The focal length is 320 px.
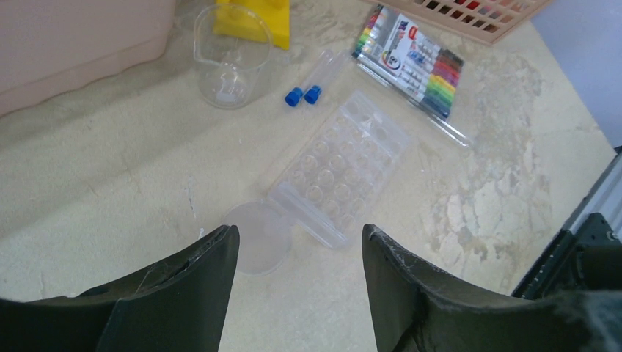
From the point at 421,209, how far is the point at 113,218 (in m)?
0.288

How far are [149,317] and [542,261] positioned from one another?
1.530 ft

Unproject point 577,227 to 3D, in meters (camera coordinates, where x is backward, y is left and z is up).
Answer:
(-0.435, -0.365, -0.068)

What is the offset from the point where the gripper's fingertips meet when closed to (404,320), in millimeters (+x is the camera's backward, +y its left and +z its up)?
(67, -31, -11)

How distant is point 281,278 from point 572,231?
0.416 meters

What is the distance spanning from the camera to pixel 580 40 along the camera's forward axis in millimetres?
529

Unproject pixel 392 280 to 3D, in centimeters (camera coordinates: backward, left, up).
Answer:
(-9.3, -2.3, -3.0)

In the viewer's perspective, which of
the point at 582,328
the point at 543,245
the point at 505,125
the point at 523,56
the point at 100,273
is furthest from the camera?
the point at 523,56

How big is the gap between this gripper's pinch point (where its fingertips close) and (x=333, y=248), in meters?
0.149

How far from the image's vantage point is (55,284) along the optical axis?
0.681 ft

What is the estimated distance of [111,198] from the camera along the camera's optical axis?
0.233 meters

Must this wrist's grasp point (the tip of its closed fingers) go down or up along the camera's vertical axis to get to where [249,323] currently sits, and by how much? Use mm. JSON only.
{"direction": "down", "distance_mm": 88}

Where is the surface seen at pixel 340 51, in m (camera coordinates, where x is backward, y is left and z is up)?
(-0.354, -0.028, 0.144)

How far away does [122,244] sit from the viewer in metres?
0.228

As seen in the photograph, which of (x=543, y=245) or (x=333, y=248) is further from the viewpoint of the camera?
(x=543, y=245)

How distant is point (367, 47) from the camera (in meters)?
0.362

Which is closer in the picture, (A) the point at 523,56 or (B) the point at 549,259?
(B) the point at 549,259

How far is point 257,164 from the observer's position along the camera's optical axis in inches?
11.22

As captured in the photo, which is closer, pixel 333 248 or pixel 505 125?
pixel 333 248

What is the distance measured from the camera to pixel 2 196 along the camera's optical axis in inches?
8.24

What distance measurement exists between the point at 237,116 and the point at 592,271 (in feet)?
1.497

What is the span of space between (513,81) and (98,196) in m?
0.550

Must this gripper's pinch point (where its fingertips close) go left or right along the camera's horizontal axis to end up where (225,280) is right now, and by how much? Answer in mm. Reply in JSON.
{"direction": "left", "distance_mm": 28}

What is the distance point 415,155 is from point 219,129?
21.6 centimetres

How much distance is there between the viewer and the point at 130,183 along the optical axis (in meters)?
0.241

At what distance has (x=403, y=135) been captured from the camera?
0.360m

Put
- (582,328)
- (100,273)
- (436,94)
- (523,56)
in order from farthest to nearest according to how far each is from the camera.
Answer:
(523,56), (436,94), (100,273), (582,328)
